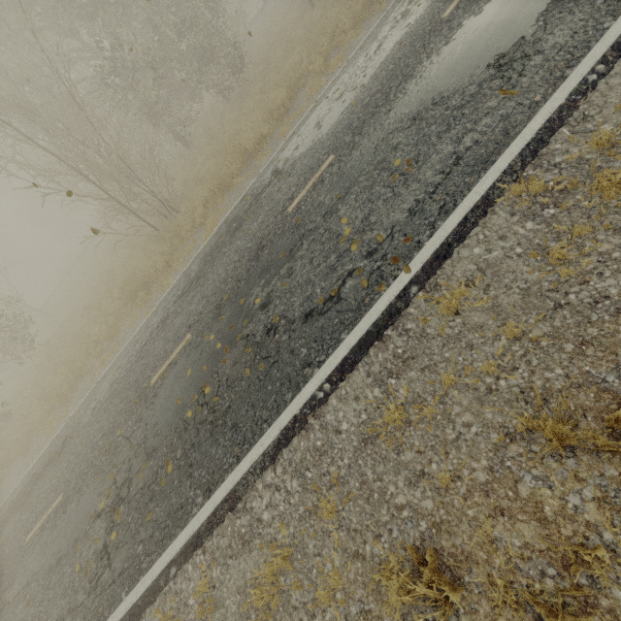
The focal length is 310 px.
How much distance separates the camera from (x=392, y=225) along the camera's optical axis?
449 cm

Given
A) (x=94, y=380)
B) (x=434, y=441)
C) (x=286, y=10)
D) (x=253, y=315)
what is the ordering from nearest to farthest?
1. (x=434, y=441)
2. (x=253, y=315)
3. (x=94, y=380)
4. (x=286, y=10)

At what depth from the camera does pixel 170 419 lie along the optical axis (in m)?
5.83

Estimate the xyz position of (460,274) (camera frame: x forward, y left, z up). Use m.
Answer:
(3.63, -1.75, 0.43)

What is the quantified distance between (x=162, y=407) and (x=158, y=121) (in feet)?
57.4

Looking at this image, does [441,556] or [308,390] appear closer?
[441,556]

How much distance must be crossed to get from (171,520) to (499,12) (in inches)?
380

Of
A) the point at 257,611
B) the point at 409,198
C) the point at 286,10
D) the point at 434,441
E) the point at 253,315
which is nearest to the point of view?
the point at 434,441

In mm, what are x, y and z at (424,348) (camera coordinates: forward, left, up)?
(3506, -1287, -433)

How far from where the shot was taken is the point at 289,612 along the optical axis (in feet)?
10.2

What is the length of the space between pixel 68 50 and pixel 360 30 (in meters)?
16.4

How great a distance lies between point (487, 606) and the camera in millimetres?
2137

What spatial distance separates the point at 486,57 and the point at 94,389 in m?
12.6

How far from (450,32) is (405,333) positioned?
20.0ft

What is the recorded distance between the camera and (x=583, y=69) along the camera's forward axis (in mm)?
3707

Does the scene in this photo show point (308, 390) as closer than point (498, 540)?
No

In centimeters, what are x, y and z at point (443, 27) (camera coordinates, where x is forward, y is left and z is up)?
(611, -262, 556)

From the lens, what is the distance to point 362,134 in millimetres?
6199

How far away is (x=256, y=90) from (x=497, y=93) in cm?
1384

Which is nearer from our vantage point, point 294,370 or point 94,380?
point 294,370

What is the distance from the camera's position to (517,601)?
2174mm

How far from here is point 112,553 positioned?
5.11 m

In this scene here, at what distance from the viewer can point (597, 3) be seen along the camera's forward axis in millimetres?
4004
